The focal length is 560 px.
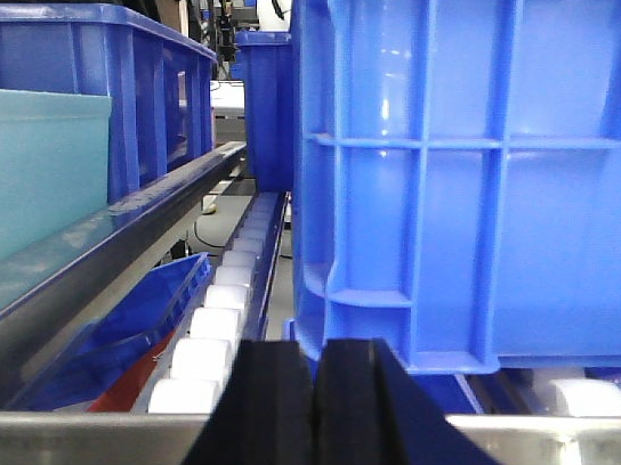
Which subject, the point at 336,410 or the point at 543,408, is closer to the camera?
the point at 336,410

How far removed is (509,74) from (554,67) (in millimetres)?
18

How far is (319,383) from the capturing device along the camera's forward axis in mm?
95

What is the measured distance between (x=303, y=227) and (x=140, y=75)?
340 millimetres

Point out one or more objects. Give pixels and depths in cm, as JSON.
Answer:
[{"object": "rollers", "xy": [202, 357], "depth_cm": 27.4}, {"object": "ribbed bins", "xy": [480, 173], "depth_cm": 21.3}]

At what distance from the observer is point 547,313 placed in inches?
9.32

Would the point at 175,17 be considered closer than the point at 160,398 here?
No

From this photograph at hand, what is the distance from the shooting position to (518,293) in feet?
0.76

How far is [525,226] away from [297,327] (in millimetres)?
118

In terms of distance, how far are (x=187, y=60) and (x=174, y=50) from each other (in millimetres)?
71

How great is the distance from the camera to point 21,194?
1.103ft

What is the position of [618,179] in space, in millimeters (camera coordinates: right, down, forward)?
(119, -21, 220)

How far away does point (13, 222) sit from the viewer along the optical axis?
32.8 cm

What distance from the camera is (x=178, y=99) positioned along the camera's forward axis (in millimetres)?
667

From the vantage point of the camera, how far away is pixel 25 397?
279 millimetres

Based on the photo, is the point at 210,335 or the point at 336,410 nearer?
the point at 336,410

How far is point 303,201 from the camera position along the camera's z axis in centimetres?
25.6

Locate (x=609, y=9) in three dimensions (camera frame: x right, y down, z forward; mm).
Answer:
(103, -78, 197)
